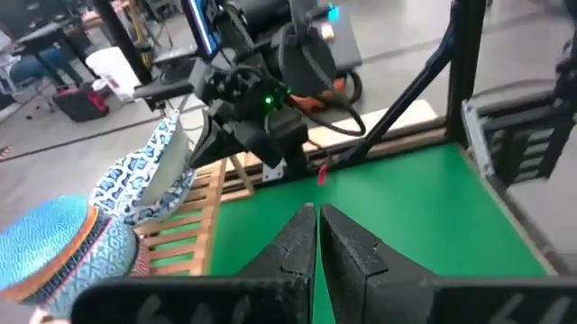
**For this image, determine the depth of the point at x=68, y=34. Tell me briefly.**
132.3 in.

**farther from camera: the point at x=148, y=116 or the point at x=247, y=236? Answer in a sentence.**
That would be the point at x=148, y=116.

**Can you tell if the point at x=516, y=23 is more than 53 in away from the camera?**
Yes

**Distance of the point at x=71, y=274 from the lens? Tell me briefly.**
11.5 in.

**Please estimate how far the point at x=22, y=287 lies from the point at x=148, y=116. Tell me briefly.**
Looks like 123.8 in.

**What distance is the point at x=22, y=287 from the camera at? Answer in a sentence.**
The depth is 10.8 in.

